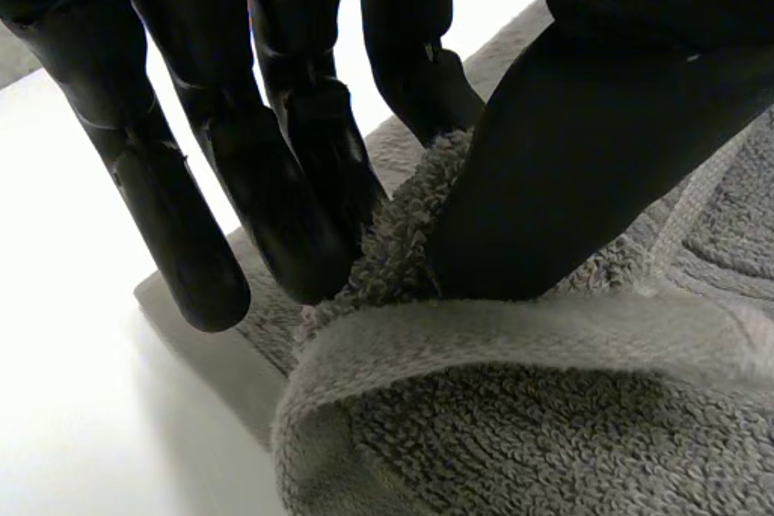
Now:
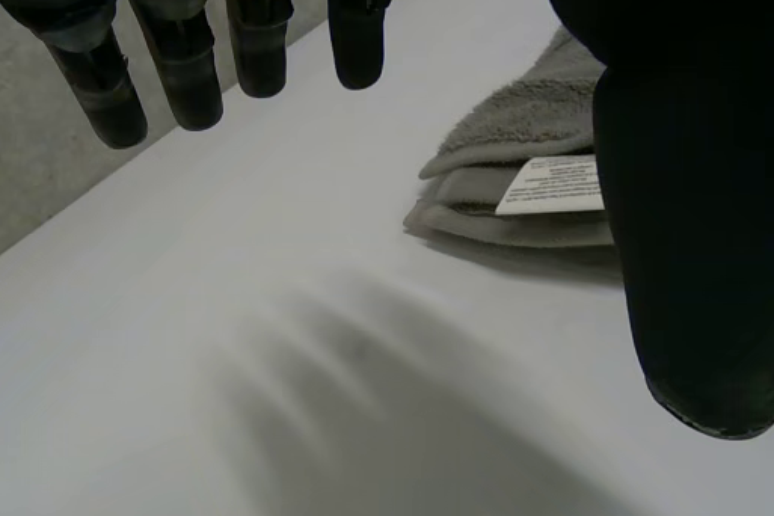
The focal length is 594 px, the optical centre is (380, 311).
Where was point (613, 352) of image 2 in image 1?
out of view
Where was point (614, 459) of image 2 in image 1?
out of view
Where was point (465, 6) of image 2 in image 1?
out of view
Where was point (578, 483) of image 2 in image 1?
out of view
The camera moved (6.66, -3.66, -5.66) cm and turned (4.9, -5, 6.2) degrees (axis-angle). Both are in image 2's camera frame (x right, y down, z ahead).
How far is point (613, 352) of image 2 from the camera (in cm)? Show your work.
In image 1: out of view, so can't triangulate
Depth ≈ 19.7 cm
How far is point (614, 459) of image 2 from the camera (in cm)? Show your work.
In image 1: out of view, so can't triangulate
Depth ≈ 17.1 cm
